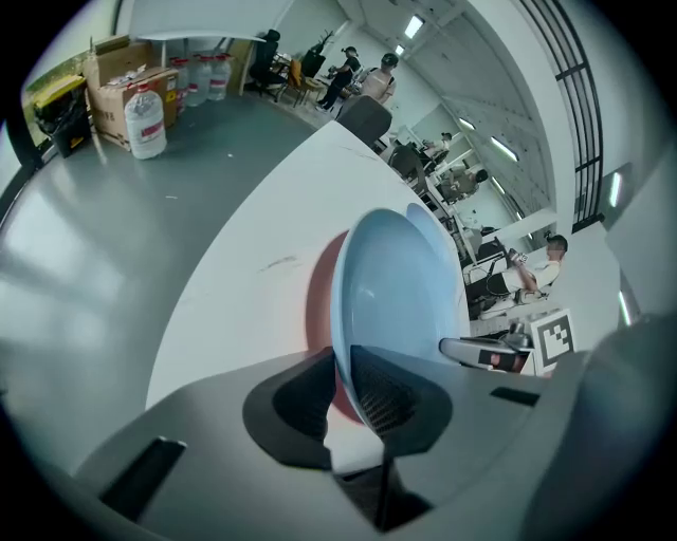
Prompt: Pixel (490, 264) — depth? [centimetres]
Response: 203.4 centimetres.

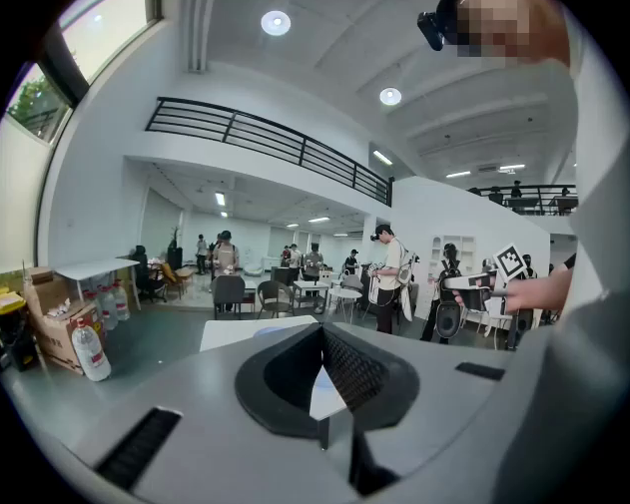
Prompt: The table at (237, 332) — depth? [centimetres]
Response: 71.5 centimetres.

